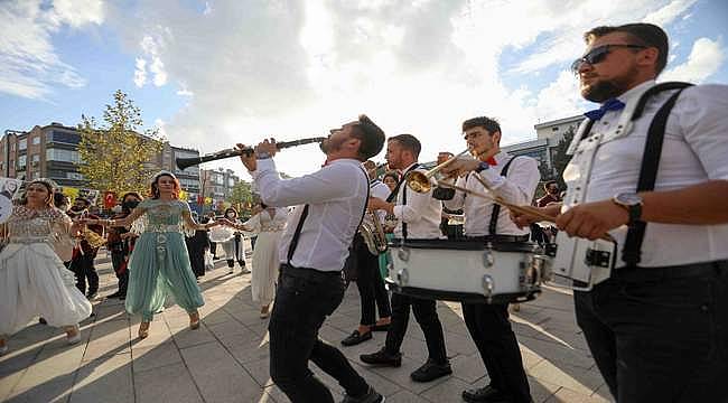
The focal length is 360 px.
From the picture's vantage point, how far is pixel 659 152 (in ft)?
4.16

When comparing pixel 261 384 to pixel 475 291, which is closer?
pixel 475 291

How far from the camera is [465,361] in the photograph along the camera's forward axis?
3.66 meters

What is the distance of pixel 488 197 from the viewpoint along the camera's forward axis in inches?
68.7

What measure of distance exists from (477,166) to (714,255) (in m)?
1.26

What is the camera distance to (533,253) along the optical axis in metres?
2.01

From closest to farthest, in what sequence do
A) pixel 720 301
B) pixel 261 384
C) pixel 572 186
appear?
pixel 720 301 < pixel 572 186 < pixel 261 384

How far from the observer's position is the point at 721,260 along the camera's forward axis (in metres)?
1.22

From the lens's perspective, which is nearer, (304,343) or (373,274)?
(304,343)

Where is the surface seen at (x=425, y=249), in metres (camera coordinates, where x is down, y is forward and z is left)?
(0.28, 2.09, -0.36)

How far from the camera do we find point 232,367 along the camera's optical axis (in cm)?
373

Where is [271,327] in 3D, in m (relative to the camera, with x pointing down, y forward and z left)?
(0.76, 2.15, 0.55)

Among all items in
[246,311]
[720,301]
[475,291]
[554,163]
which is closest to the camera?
[720,301]

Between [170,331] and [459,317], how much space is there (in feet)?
13.6

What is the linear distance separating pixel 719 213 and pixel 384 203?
8.02 ft

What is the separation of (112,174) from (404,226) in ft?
84.7

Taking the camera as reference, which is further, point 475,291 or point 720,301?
point 475,291

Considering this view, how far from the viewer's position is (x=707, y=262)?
4.01ft

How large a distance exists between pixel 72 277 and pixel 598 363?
6.08 meters

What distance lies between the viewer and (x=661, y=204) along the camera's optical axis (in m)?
1.17

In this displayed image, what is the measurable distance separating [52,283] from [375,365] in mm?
4288

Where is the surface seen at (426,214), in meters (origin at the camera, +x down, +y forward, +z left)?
(0.12, 3.32, -0.58)

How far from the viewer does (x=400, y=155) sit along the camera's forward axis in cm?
354
